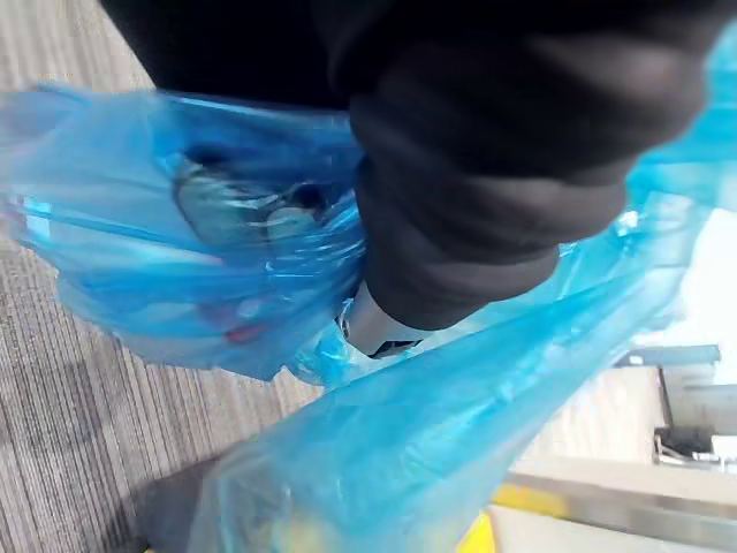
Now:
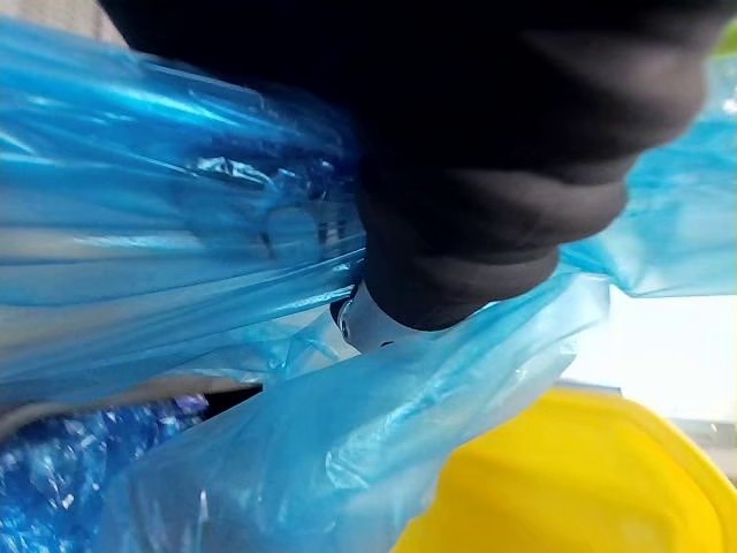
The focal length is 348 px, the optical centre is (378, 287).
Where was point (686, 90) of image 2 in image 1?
moved
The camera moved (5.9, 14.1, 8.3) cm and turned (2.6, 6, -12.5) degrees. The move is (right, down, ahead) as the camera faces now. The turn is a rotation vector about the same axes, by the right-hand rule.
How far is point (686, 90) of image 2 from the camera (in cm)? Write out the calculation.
In image 1: it moved, so can't triangulate
Depth by eye ≈ 11.6 cm
